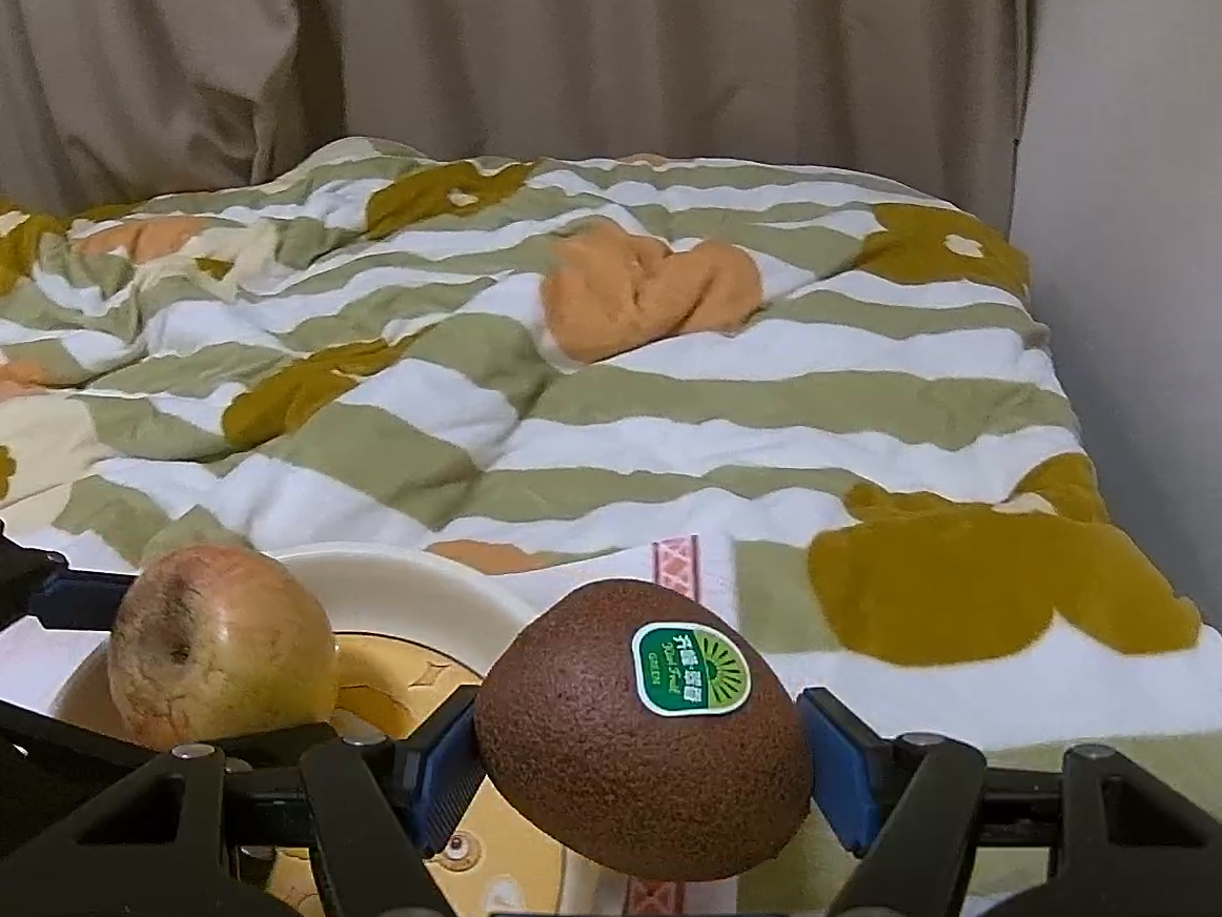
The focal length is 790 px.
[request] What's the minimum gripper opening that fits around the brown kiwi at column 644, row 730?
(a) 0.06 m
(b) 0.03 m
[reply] a
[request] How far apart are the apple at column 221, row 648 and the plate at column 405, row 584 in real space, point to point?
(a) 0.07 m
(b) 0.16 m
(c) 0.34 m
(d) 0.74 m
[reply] a
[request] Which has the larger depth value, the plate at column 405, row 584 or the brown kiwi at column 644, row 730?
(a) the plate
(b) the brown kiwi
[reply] a
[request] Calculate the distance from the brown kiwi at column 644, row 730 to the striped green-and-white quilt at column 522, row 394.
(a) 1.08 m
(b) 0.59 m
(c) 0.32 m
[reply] b
